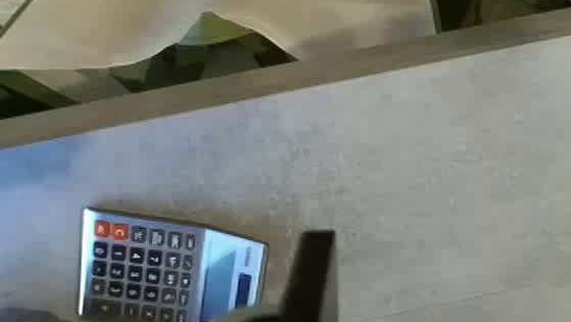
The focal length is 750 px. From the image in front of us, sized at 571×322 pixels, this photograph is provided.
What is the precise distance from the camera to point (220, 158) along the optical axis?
60.7 centimetres

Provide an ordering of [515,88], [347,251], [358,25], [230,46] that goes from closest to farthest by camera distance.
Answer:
[515,88] < [347,251] < [230,46] < [358,25]

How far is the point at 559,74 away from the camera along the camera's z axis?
0.569m

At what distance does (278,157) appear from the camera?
609mm

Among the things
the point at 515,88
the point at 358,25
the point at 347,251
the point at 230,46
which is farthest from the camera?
the point at 358,25

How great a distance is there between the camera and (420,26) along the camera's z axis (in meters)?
0.973

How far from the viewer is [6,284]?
0.652m

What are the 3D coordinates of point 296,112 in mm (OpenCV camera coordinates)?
(10, -37, 591)

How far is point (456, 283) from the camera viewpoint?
0.657 m

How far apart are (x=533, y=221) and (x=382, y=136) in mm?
156

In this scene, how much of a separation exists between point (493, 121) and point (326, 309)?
0.485 metres

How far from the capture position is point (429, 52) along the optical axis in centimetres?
59.9

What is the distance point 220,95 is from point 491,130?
0.722ft

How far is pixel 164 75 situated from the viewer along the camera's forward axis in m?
0.831

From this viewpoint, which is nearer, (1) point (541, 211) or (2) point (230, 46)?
(1) point (541, 211)

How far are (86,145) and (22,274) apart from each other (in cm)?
12.9

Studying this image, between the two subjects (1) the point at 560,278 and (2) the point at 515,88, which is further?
(1) the point at 560,278

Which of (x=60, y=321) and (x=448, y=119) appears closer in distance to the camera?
(x=448, y=119)

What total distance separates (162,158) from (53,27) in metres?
0.453

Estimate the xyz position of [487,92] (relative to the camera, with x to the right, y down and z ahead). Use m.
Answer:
(0.160, -0.054, 0.578)

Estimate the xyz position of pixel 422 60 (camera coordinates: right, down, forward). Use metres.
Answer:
(0.107, -0.079, 0.581)

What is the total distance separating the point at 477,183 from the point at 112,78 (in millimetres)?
421

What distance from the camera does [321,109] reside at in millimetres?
589
